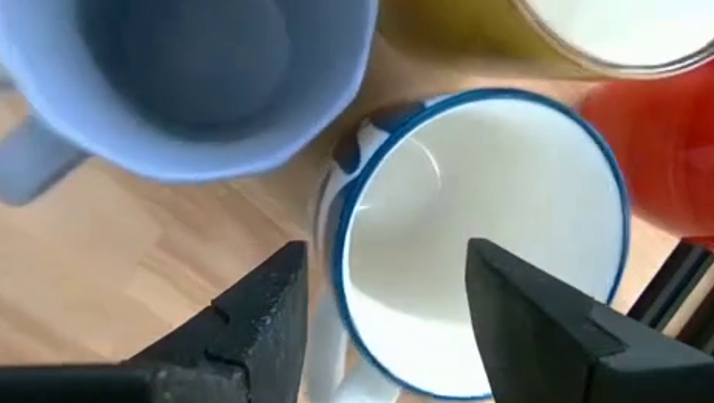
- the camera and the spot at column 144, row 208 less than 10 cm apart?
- No
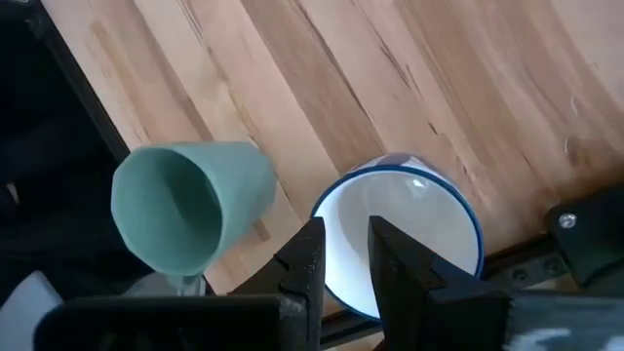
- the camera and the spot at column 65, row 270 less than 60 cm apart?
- Yes
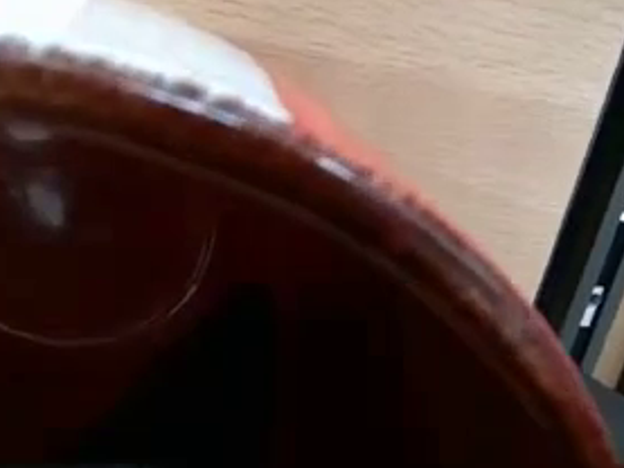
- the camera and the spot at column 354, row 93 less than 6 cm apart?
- No
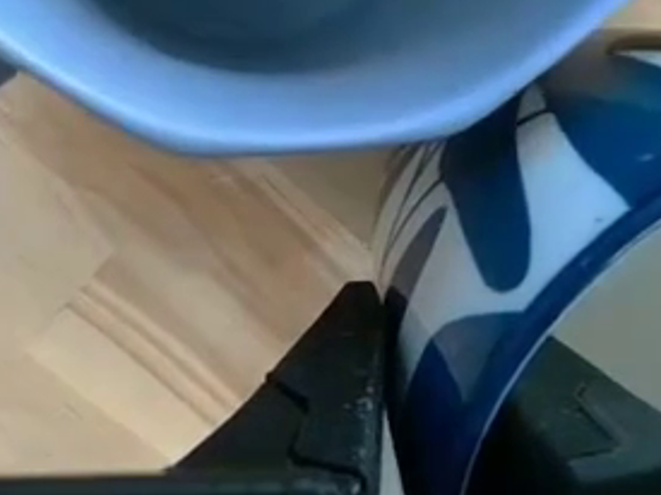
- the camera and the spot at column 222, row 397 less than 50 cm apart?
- Yes
